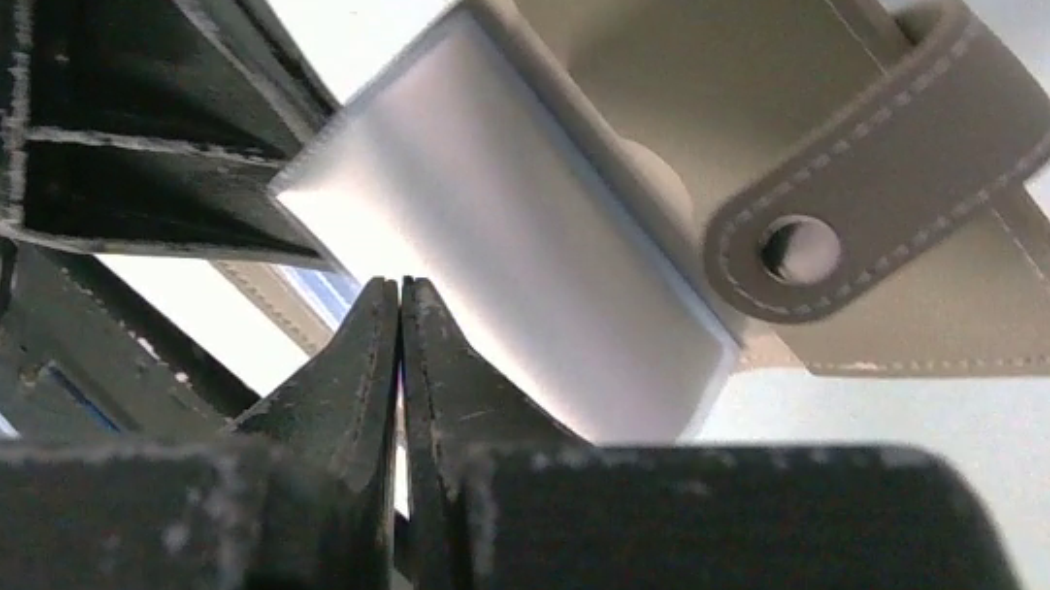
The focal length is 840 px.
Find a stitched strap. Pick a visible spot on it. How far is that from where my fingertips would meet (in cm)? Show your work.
Where the fingertips would meet: at (399, 296), depth: about 14.9 cm
Stitched strap: at (953, 129), depth: about 9.9 cm
Forward = object depth - fingertip depth = 9.9 - 14.9 = -5.0 cm
Right of the fingertips: about 6.6 cm
Down from the fingertips: about -2.6 cm
Straight-line distance = sqrt(forward^2 + right^2 + down^2) = sqrt((-5.0)^2 + 6.6^2 + (-2.6)^2) = 8.7 cm
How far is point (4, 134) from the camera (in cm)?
15.6
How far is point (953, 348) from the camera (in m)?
0.13
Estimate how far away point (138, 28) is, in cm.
16.1
